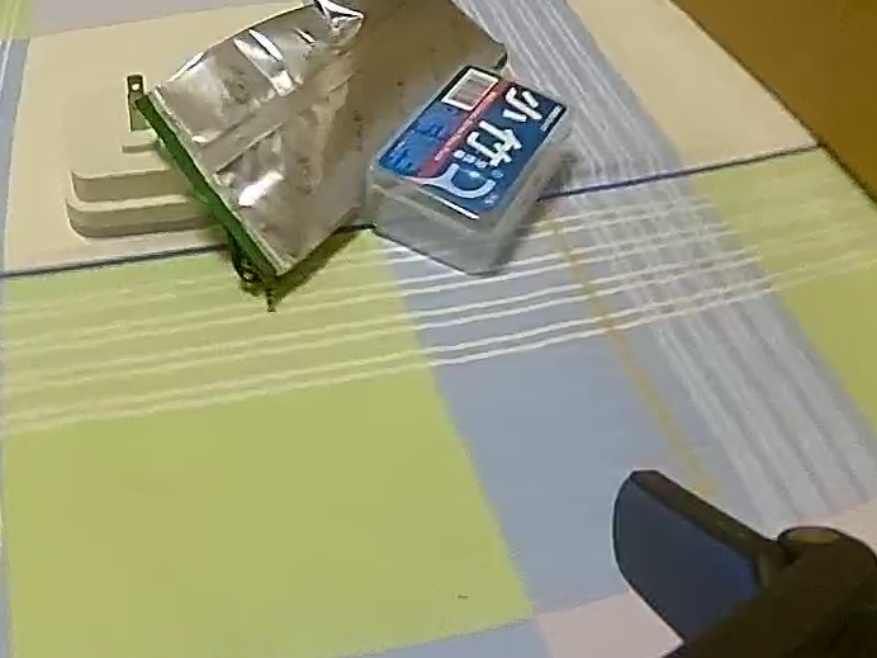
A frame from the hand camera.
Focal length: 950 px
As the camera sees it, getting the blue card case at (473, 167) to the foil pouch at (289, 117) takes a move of 0.068 m to the left, 0.019 m up and 0.002 m forward.
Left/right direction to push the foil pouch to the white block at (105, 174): left.
